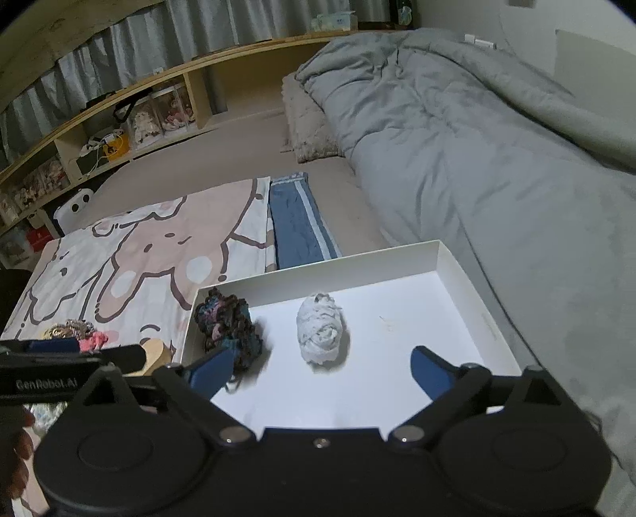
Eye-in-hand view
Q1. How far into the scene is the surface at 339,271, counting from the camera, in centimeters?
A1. 36.1 cm

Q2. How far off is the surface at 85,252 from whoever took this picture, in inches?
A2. 21.4 in

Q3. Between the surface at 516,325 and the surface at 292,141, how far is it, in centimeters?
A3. 70.4 cm

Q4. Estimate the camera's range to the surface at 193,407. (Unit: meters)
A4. 0.062 m

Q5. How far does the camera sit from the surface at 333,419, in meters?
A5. 0.260 m

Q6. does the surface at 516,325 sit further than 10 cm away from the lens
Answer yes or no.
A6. yes

